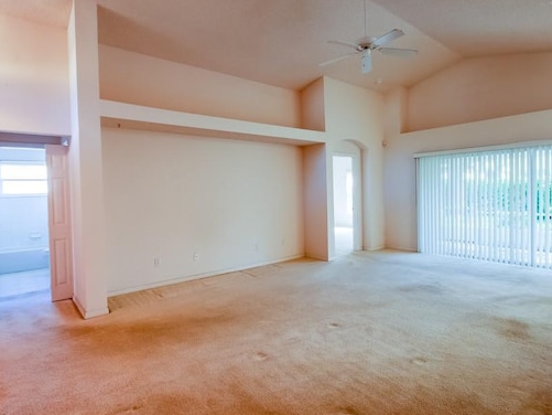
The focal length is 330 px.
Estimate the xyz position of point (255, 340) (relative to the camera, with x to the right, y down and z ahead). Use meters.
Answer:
(-0.20, 1.27, 3.21)

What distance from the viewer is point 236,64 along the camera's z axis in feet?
17.9

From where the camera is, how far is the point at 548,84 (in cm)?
550

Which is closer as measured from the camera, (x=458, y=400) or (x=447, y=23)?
(x=458, y=400)

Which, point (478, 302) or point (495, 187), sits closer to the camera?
point (478, 302)

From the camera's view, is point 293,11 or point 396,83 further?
point 396,83

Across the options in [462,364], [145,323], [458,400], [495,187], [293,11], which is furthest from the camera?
[495,187]

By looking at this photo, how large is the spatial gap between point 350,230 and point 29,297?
8551 mm

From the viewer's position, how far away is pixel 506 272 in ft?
17.7

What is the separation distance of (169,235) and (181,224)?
25 cm

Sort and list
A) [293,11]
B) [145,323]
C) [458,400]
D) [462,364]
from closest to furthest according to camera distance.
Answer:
1. [458,400]
2. [462,364]
3. [145,323]
4. [293,11]

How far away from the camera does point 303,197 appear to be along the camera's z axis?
274 inches

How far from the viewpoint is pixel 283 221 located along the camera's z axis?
6.66 meters

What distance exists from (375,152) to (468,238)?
2.59 metres

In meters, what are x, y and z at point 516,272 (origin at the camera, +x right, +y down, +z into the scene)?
(3.88, 1.04, 5.37)

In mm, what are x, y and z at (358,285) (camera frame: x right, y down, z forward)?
(1212, 1134, 4885)

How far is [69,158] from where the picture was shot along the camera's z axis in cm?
440

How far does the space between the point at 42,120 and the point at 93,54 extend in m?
1.05

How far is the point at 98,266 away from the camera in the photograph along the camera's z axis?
3866 millimetres

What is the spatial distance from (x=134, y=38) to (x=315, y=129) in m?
3.46

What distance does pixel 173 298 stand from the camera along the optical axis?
14.8 ft

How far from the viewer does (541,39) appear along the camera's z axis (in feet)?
15.9

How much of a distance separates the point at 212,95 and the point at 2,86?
2.78 meters
